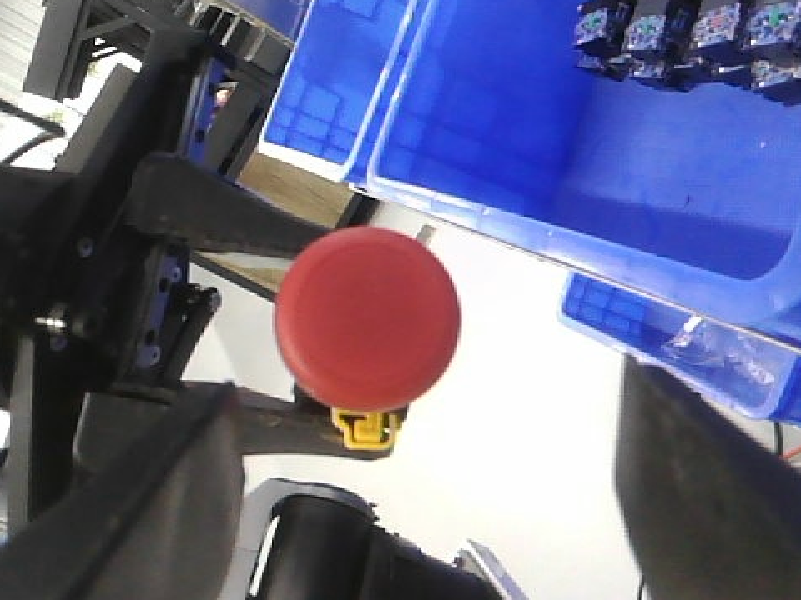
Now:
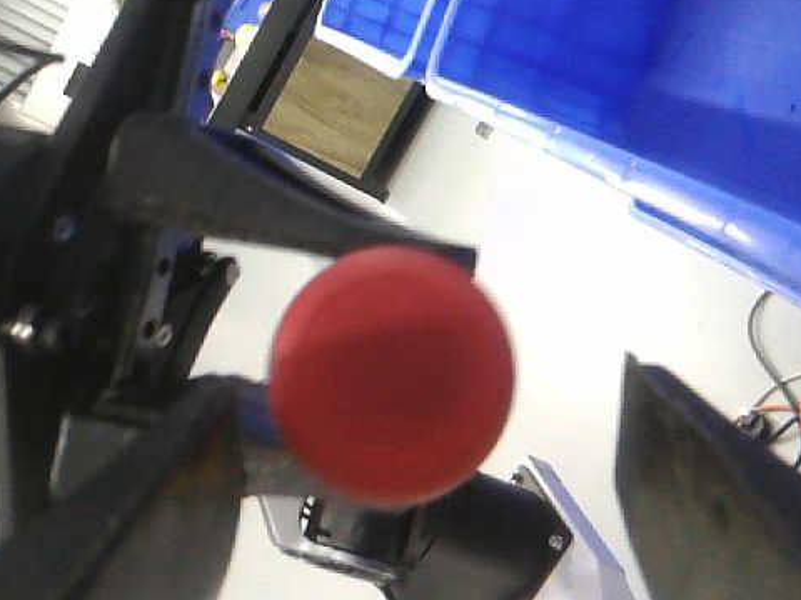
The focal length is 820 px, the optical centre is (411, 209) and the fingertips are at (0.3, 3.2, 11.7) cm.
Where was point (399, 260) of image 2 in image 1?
[372, 234]
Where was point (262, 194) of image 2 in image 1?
[254, 213]
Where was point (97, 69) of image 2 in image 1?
[111, 126]
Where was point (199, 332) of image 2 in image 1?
[187, 349]
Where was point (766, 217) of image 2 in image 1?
[657, 261]
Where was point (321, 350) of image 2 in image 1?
[316, 298]
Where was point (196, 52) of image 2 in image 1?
[194, 113]
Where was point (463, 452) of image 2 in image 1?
[425, 367]
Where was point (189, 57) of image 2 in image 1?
[189, 117]
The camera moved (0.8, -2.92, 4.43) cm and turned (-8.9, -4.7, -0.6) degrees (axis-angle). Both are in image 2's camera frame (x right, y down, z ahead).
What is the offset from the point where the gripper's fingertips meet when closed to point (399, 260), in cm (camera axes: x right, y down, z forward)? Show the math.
In image 1: (372, 234)
Lens distortion: small
Without the rotation = (372, 234) rotated by (8.9, 4.7, 0.6) degrees = (440, 106)
Parallax in y = 106 - 260 = -154 px
Pixels from centre = 106 - 209 = -103 px
Depth = (focal length × move down - pixels from centre × move ahead) / parallax = (820 × (-2.92) - (-103) × 4.43) / (-154) = (-2394.4 - (-456.29)) / (-154) = -1938.11 / (-154) = 12.6 cm
Right of the camera = (x - centre x) × depth / focal length = (399 - 411) × 12.6 / 820 = -0.2 cm
Down from the camera = (y - centre y) × depth / focal length = (260 - 209) × 12.6 / 820 = 0.8 cm
From the fingertips = (right, down, depth) - fingertips = (-0.2, 0.8, 12.6) - (0.3, 3.2, 11.7) = (-0.5, -2.4, 0.9) cm
If I closed now, would that point be between the fingertips? no
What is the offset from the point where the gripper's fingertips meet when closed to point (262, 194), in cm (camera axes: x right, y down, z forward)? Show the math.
In image 1: (254, 213)
Lens distortion: small
Without the rotation = (254, 213) rotated by (8.9, 4.7, 0.6) degrees = (322, 84)
Parallax in y = 84 - 194 = -110 px
Pixels from centre = 84 - 209 = -125 px
Depth = (focal length × move down - pixels from centre × move ahead) / parallax = (820 × (-2.92) - (-125) × 4.43) / (-110) = (-2394.4 - (-553.75)) / (-110) = -1840.65 / (-110) = 16.7 cm
Right of the camera = (x - centre x) × depth / focal length = (262 - 411) × 16.7 / 820 = -3.0 cm
Down from the camera = (y - centre y) × depth / focal length = (194 - 209) × 16.7 / 820 = -0.3 cm
From the fingertips = (right, down, depth) - fingertips = (-3.0, -0.3, 16.7) - (0.3, 3.2, 11.7) = (-3.3, -3.5, 5.0) cm
If I closed now, would that point be between the fingertips? no
